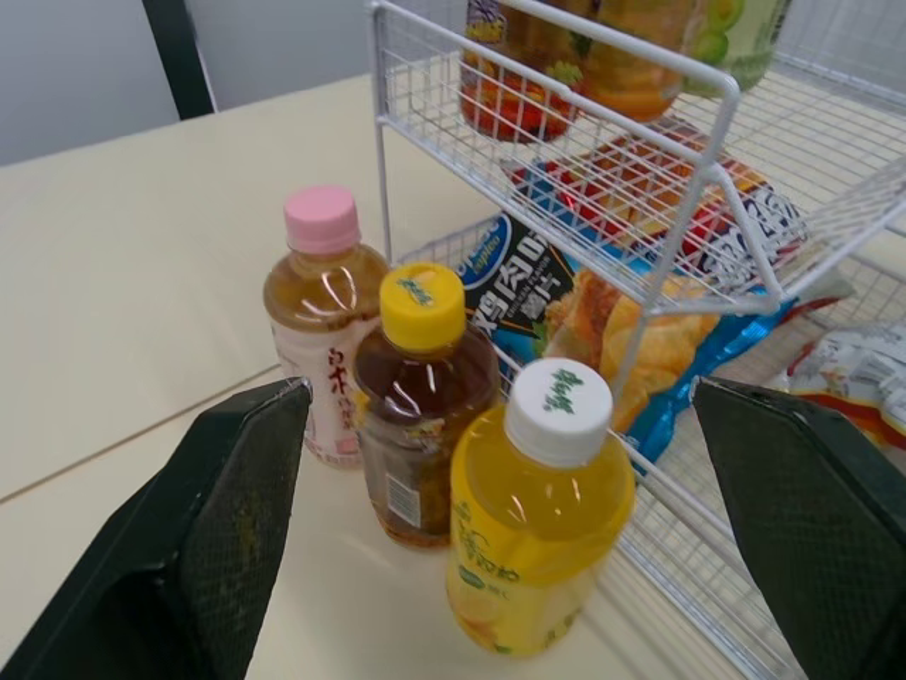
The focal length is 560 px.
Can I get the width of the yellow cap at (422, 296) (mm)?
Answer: About 28 mm.
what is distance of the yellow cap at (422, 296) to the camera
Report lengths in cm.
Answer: About 19.1 cm.
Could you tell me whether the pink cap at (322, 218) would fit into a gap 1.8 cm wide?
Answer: No
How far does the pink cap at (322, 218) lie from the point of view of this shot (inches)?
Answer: Roughly 8.7 in.
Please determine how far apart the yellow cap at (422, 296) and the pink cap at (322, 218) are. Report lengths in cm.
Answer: Close to 6.2 cm.
